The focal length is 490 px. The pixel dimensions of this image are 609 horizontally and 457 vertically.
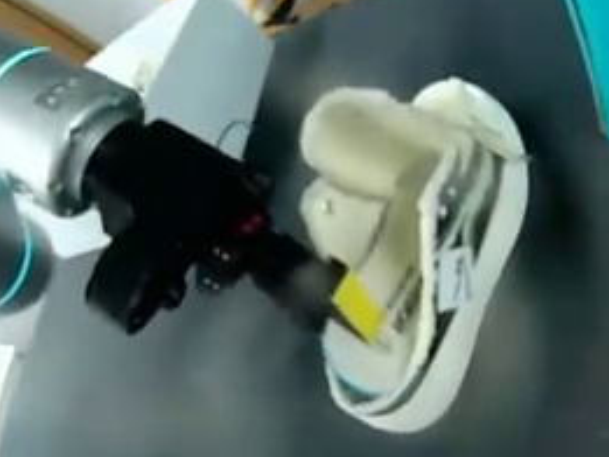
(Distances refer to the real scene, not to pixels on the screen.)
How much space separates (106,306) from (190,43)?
15.18 inches

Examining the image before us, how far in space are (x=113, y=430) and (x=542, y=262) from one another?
435 mm

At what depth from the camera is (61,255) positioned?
28.89 inches

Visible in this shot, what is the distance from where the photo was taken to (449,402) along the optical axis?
288 millimetres

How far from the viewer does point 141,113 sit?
0.30 meters

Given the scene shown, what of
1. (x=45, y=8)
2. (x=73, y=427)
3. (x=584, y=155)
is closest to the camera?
(x=584, y=155)

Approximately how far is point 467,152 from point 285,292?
0.461 ft

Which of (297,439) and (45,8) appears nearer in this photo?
(297,439)

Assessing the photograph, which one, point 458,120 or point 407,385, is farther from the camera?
point 458,120

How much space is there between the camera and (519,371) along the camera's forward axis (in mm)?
274

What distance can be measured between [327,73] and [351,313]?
366 millimetres

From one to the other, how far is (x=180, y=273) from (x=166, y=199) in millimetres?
44

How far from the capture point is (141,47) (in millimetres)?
695

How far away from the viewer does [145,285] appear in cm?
24.3

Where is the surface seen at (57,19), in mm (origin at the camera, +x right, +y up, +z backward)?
(-843, 816, -1538)

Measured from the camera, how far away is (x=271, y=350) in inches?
15.49

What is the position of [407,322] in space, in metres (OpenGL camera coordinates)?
(0.063, -0.055, -0.291)

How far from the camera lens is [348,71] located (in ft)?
1.77

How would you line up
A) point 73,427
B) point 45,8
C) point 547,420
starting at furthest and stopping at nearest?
point 45,8 → point 73,427 → point 547,420

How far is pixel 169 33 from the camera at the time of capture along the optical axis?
661 mm

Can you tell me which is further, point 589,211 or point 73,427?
point 73,427

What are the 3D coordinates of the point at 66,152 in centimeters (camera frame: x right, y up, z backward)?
(-13.2, 4.8, -25.7)

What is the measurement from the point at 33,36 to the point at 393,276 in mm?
1666
